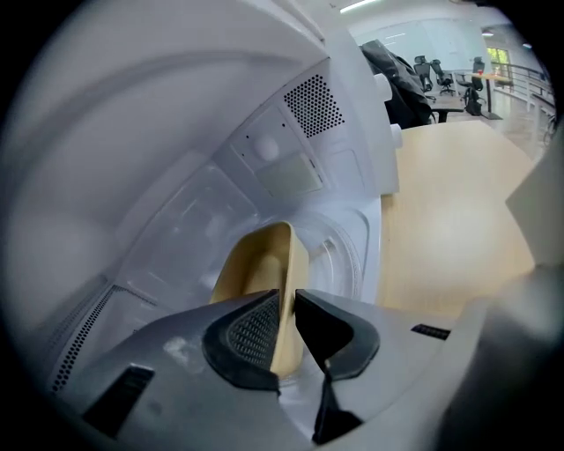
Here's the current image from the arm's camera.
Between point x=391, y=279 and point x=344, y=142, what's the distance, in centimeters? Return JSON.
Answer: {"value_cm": 18}
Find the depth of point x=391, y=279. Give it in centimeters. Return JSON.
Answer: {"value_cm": 13}
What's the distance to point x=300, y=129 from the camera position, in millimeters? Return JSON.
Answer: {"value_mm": 136}
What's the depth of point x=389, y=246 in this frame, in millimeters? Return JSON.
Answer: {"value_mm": 156}
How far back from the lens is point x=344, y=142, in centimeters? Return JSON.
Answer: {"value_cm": 13}
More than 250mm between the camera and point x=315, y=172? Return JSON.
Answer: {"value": false}
